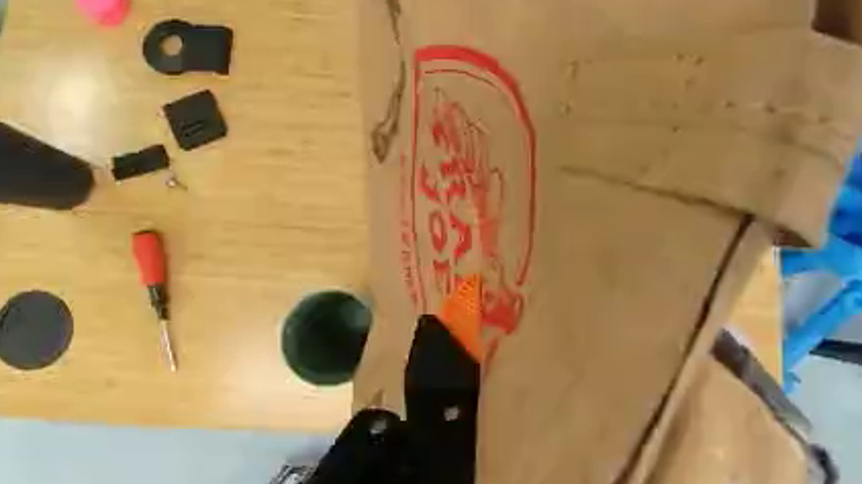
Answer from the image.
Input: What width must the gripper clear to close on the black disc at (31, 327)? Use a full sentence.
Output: In reality, the black disc at (31, 327) is 3.8 in wide.
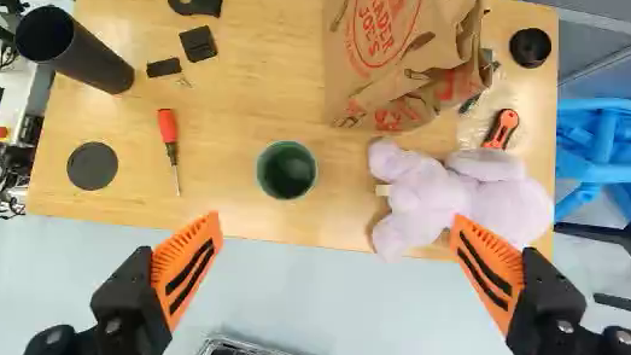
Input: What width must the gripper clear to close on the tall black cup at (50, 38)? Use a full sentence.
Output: In reality, the tall black cup at (50, 38) is 3.0 in wide.
